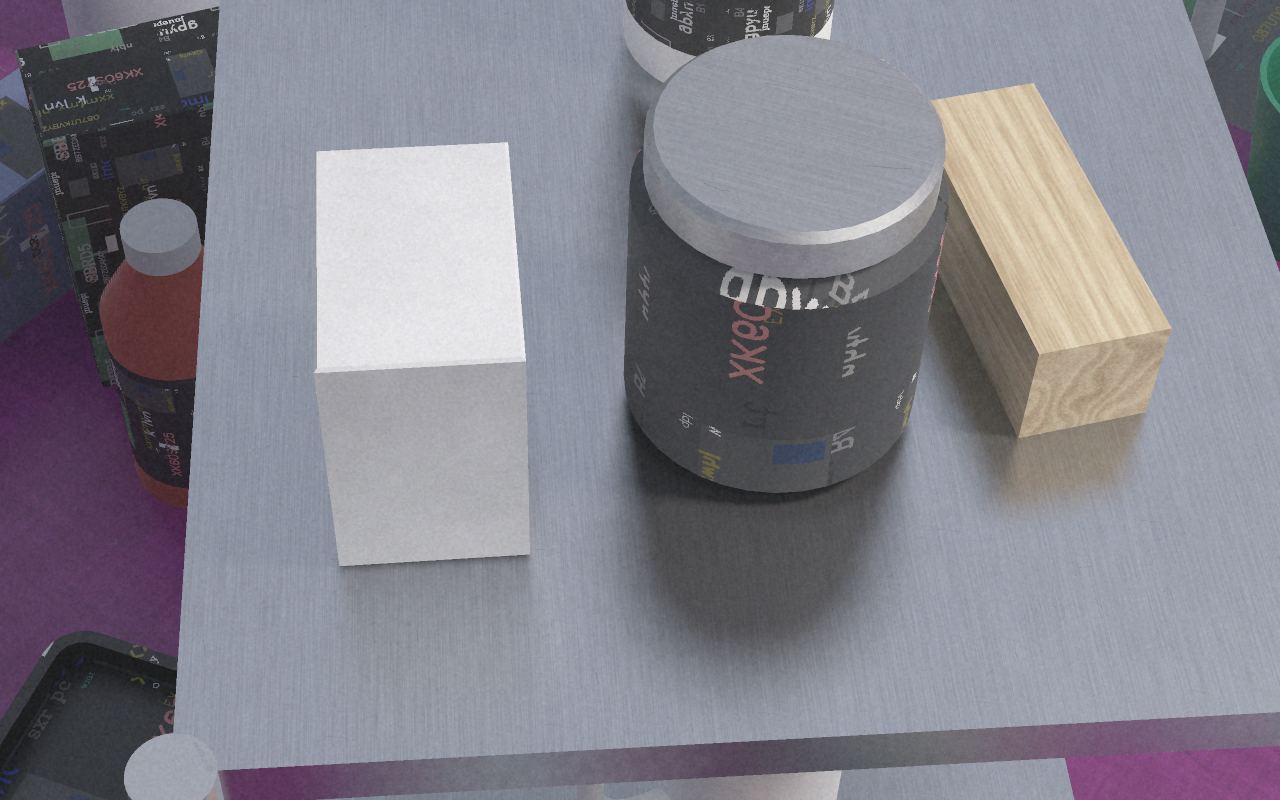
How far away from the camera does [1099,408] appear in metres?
0.58

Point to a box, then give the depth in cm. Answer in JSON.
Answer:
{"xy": [420, 353], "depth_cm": 49.5}

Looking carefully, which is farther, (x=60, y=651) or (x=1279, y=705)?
(x=60, y=651)

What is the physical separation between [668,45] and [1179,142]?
152 millimetres

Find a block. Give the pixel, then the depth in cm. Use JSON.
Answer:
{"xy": [1042, 269], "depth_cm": 57.4}

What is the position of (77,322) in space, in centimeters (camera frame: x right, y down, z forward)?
(-26.1, -3.6, 103.6)

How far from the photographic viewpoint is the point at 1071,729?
0.53 meters

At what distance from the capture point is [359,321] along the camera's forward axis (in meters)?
0.50

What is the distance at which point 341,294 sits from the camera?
1.661ft

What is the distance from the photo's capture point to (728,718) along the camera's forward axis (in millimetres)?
524

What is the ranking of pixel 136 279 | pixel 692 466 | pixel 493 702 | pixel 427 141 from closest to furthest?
pixel 493 702, pixel 692 466, pixel 427 141, pixel 136 279

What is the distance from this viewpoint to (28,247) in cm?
100.8

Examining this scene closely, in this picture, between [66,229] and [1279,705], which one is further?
[66,229]

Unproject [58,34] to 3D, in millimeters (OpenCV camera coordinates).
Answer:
(-303, -191, 1164)

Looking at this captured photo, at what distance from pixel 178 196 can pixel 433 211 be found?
0.44 meters

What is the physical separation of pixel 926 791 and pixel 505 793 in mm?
164

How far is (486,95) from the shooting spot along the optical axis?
65.9 cm

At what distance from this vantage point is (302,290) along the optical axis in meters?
0.61

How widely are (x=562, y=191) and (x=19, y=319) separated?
47.5 cm
